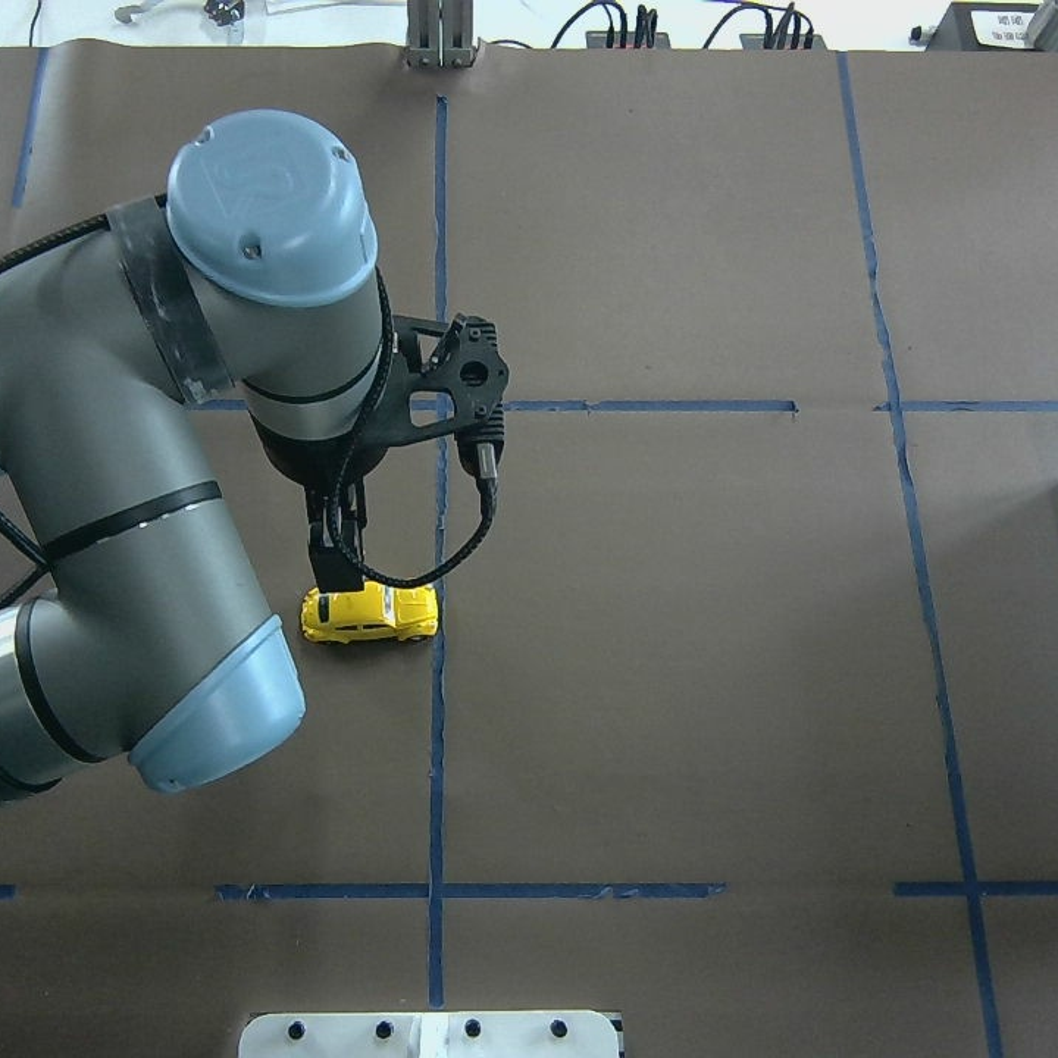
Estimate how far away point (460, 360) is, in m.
0.540
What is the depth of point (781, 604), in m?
0.836
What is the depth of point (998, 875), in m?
0.763
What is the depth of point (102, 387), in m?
0.395
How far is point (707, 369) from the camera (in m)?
0.911
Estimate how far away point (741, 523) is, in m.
0.861
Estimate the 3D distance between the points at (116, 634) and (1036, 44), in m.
1.125
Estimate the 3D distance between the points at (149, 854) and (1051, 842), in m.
0.676
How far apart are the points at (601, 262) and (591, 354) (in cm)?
9.5
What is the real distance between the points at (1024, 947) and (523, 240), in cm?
71.0
